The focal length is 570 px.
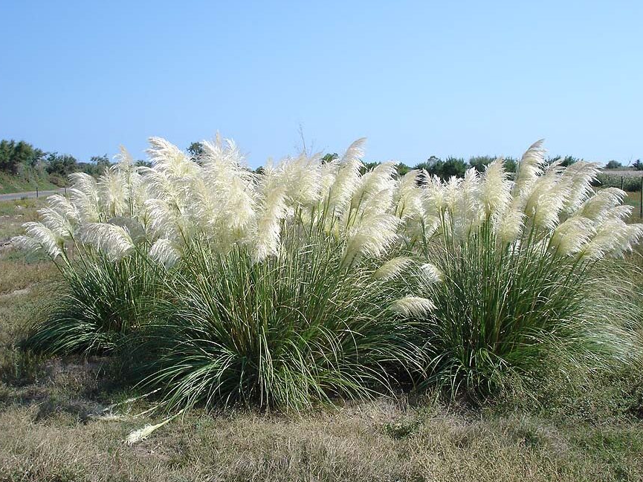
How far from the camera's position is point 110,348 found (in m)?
6.09

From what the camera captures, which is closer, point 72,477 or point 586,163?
point 72,477

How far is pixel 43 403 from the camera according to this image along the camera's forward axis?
16.1 feet

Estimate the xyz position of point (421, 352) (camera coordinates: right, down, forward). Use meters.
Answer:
(0.86, 0.96, 4.92)

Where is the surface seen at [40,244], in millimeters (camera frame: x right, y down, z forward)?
(-3137, 41, 6397)

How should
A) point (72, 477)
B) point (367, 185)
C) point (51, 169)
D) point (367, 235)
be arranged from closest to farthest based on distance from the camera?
point (72, 477) < point (367, 235) < point (367, 185) < point (51, 169)

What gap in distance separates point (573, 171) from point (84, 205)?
495cm

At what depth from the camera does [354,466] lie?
3.71m

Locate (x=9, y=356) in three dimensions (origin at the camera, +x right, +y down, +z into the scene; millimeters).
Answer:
(-3293, 1223, 6055)

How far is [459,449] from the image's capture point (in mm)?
3939

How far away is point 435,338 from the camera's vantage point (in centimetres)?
505

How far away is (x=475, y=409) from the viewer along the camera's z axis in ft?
15.5

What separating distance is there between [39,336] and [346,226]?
3660 millimetres

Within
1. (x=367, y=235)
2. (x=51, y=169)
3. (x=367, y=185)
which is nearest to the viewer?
(x=367, y=235)

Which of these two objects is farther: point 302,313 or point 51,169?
point 51,169

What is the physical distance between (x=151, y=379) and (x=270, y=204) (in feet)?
6.90

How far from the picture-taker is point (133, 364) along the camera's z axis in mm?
5433

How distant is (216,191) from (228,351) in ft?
4.29

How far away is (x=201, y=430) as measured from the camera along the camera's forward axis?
426 centimetres

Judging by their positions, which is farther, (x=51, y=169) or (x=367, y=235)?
(x=51, y=169)

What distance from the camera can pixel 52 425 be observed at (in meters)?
4.41

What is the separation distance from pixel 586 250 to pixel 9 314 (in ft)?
23.9

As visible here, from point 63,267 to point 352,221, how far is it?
3.55 metres
